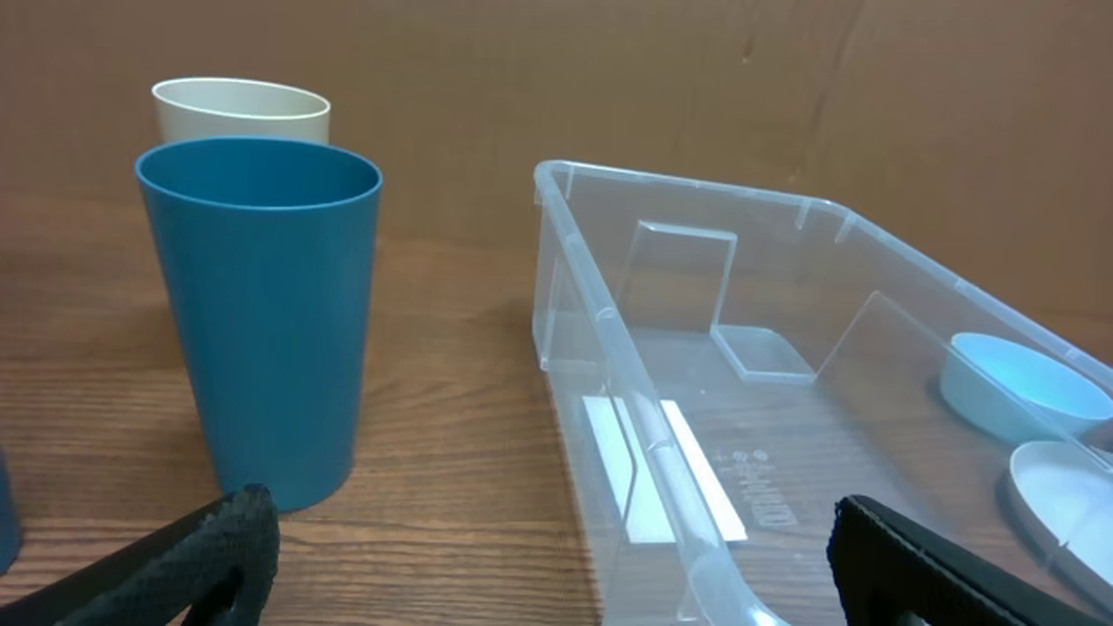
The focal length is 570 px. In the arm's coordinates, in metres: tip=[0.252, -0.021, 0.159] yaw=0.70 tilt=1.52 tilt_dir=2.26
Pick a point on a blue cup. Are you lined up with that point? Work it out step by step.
Blue cup: pixel (275, 357)
Spot straight below the gripper: below the image
Gap right in the image ~ -0.102 m
Gap up in the image ~ 0.124 m
Image right, in the arm's axes = (cos(yaw), sin(yaw)) = (cos(0.70), sin(0.70)) = (0.765, 0.644)
Image up, in the arm's axes = (-sin(yaw), cos(yaw)) = (-0.644, 0.765)
Move = gap right * image right + gap up * image up = -0.102 * (0.765, 0.644) + 0.124 * (-0.644, 0.765) = (-0.158, 0.029) m
Target = tip + move = (0.252, -0.021) + (-0.158, 0.029) = (0.094, 0.008) m
Distance to move = sqrt((-0.158)**2 + 0.029**2) = 0.161 m
Lined up (within 0.02 m)? 0.161 >= 0.02, so no
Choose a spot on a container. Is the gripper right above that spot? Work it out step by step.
Container: pixel (748, 322)
Spot straight below the gripper: below the image
Gap right in the image ~ 0.201 m
Gap up in the image ~ 0.371 m
Image right, in the arm's axes = (cos(yaw), sin(yaw)) = (cos(0.70), sin(0.70)) = (0.765, 0.644)
Image up, in the arm's axes = (-sin(yaw), cos(yaw)) = (-0.644, 0.765)
Move = gap right * image right + gap up * image up = 0.201 * (0.765, 0.644) + 0.371 * (-0.644, 0.765) = (-0.085, 0.413) m
Target = tip + move = (0.252, -0.021) + (-0.085, 0.413) = (0.167, 0.392) m
Distance to move = sqrt((-0.085)**2 + 0.413**2) = 0.422 m
Lined up (within 0.02 m)? 0.422 >= 0.02, so no
